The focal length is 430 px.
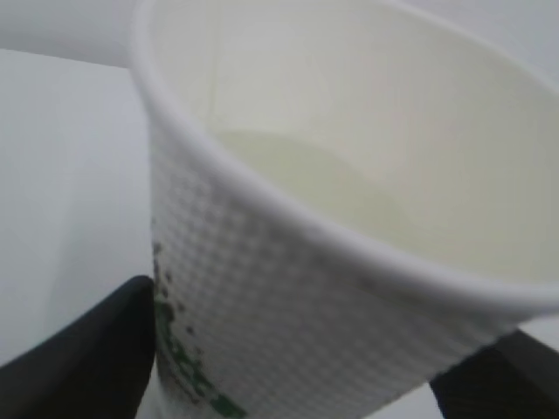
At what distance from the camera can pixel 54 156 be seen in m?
0.196

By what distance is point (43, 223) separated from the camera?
16.8 centimetres

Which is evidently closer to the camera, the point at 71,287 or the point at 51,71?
the point at 71,287

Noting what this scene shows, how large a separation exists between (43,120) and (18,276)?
3.72 inches

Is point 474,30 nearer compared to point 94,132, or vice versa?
point 94,132

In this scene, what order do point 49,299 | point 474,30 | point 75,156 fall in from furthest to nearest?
point 474,30 → point 75,156 → point 49,299

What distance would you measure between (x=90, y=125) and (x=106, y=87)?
0.131 ft

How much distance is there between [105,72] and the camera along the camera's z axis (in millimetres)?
262

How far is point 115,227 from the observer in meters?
0.176

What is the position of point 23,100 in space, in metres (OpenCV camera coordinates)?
(-0.129, -0.048, 0.218)

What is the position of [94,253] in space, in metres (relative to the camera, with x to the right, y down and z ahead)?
(-0.070, 0.022, 0.164)

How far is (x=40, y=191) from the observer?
17.9cm

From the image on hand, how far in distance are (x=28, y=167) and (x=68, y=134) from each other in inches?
1.16

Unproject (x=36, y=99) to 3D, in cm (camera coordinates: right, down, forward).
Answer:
(-12.5, -4.9, 22.3)

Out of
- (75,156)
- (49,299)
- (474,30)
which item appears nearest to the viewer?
(49,299)

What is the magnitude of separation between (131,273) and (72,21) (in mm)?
188

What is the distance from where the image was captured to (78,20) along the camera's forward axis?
0.269 m

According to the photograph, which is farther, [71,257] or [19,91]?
[19,91]

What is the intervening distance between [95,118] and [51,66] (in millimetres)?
54

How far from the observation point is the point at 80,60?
0.286m

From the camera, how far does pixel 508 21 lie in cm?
32.8

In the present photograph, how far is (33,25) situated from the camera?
0.871 feet

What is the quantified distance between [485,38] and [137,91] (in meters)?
0.262
